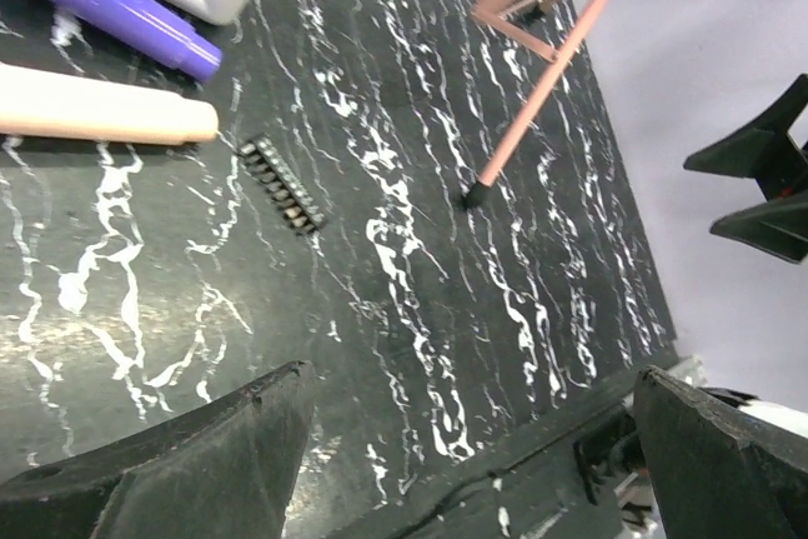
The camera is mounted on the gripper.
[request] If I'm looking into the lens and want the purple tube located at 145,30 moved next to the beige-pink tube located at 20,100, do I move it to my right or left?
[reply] Right
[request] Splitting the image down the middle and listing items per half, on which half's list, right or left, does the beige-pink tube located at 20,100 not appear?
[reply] Right
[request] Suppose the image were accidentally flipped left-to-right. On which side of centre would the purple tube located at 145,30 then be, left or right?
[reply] Right
